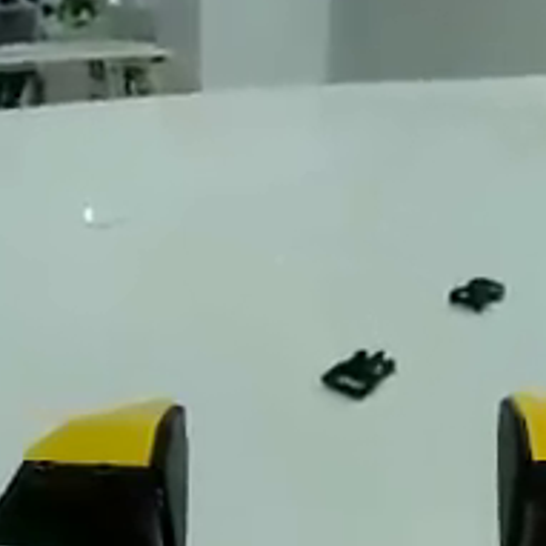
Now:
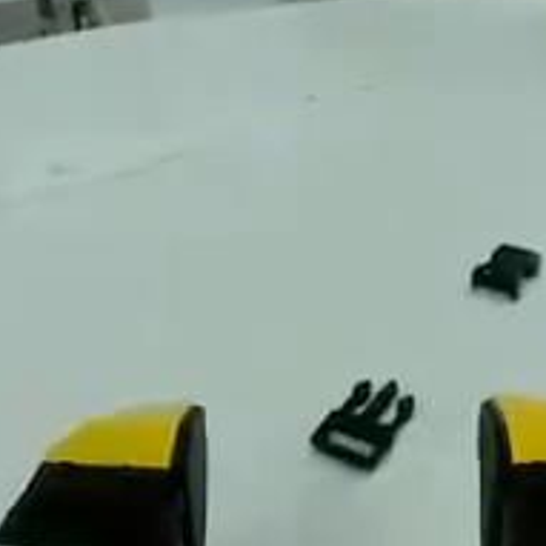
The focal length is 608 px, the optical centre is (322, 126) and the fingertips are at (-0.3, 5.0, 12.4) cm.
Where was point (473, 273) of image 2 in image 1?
[450, 294]
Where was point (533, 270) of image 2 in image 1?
[497, 296]
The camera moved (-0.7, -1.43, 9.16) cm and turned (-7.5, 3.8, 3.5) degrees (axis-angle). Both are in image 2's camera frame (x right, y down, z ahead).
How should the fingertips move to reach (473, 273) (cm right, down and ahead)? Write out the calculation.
Match in image 1: (450, 294)
Lens distortion: small
Corrected for the turn = (450, 294) rotated by (7.5, -3.8, -3.5) degrees = (413, 203)
Parallax in y = 203 − 273 = -70 px
Pixels from centre = 203 − 126 = 77 px
Depth = (focal length × move down − pixels from centre × move ahead) / parallax = (608 × (-1.43) − 77 × 9.16) / (-70) = (-869.44 − 705.32) / (-70) = -1574.76 / (-70) = 22.5 cm
Right of the camera ≈ 5.8 cm
Down from the camera ≈ 5.6 cm
From the fingertips = (right, down, depth) − fingertips = (5.8, 5.6, 22.5) − (-0.3, 5.0, 12.4) = (6.1, 0.6, 10.1) cm
Is that point where the fingertips would close? no
